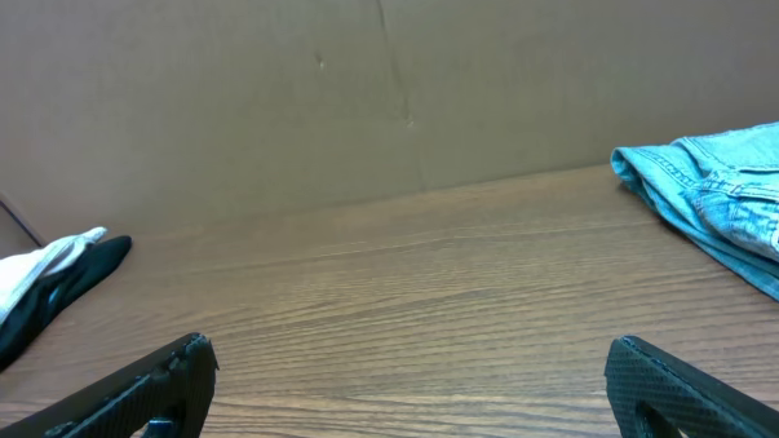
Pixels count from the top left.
Q1. How far should the end effector advance along its axis to be level with the denim seen at column 733, row 184? Report lengths in cm.
A1. 24.2

Q2. For the denim seen at column 733, row 184, what's the left/right correction for the gripper? Report lengths in cm. Use signs: + is right.
A2. 26.0

